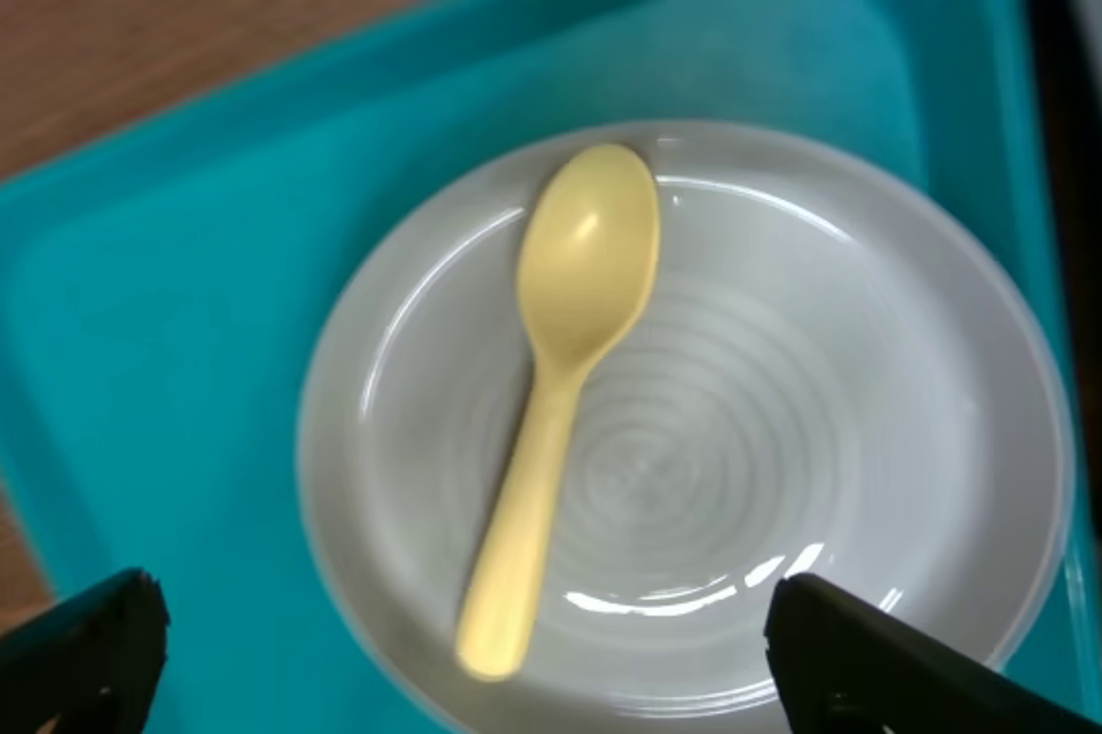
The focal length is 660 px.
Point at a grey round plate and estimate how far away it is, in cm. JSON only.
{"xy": [823, 425], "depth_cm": 17.1}
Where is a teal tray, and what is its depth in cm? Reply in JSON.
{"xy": [141, 274], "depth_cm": 20.4}
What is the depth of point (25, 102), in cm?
20.1
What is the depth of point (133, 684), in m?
0.086
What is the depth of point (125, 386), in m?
0.216
